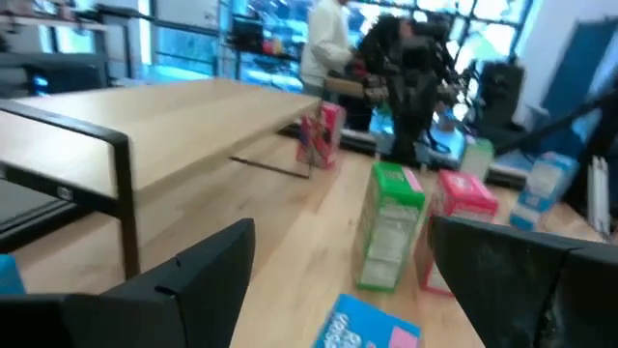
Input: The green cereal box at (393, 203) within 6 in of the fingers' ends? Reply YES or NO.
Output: NO
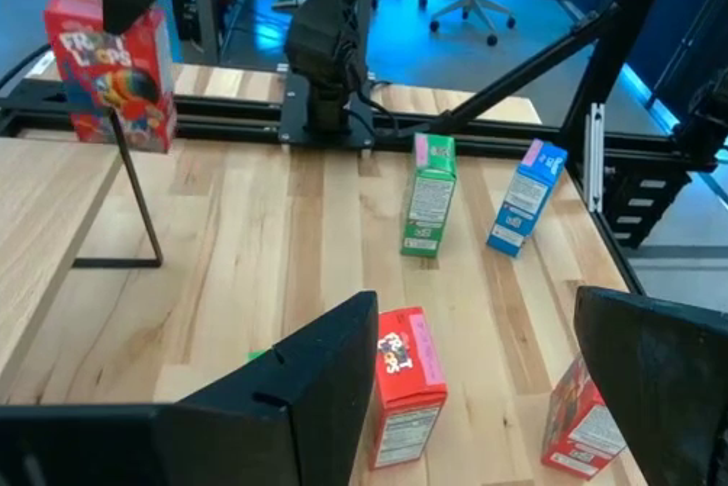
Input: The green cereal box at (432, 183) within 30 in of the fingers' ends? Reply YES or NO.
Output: YES
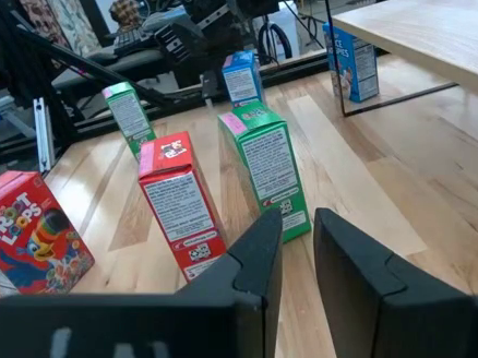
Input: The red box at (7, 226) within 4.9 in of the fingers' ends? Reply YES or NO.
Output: NO
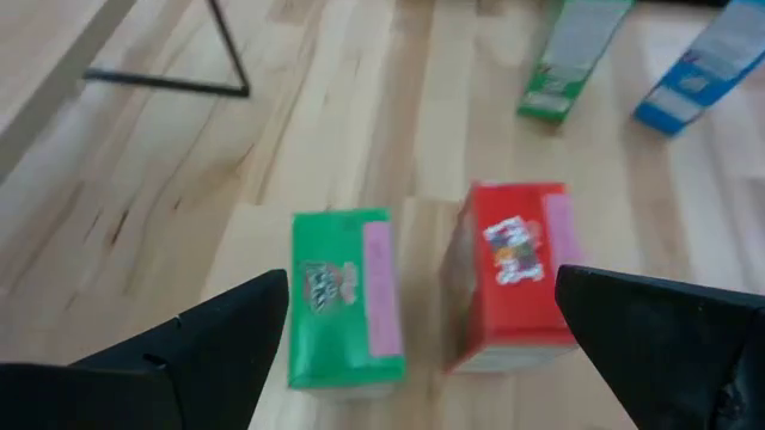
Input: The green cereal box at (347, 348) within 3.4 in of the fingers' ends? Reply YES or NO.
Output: YES
